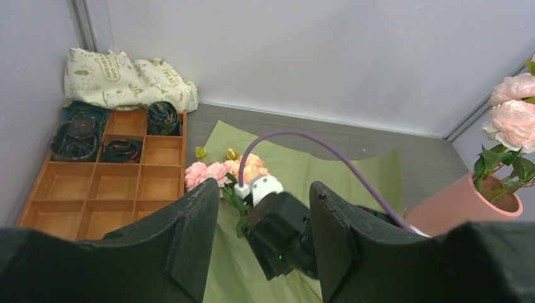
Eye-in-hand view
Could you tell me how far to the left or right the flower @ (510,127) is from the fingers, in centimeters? I'd say 33.0 centimeters right.
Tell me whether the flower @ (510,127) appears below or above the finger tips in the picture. The flower @ (510,127) appears above the finger tips in the picture.
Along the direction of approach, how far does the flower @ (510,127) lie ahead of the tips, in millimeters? Around 177 millimeters forward.
